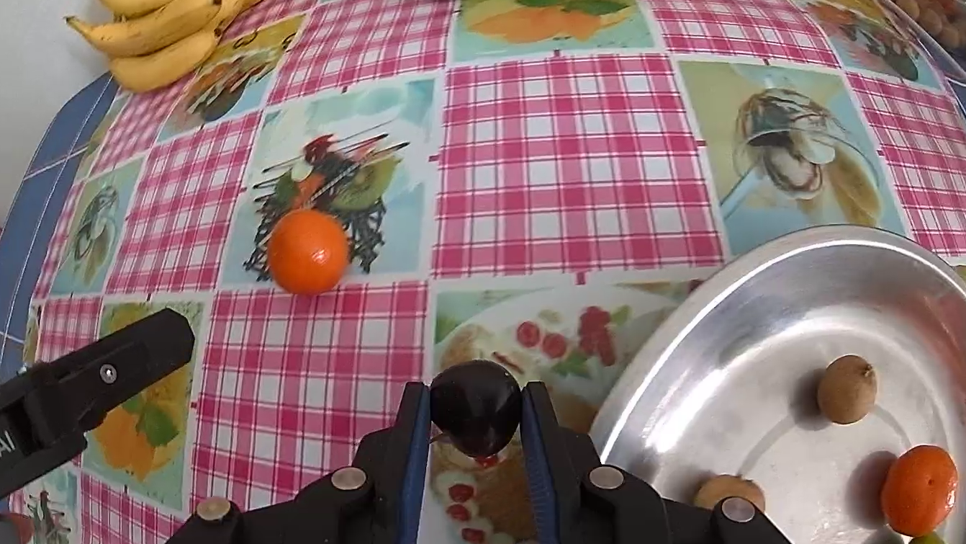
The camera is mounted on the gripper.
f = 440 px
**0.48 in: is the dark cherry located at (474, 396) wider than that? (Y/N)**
Y

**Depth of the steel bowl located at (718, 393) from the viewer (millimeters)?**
140 mm

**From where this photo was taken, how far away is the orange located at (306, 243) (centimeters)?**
16.9 cm

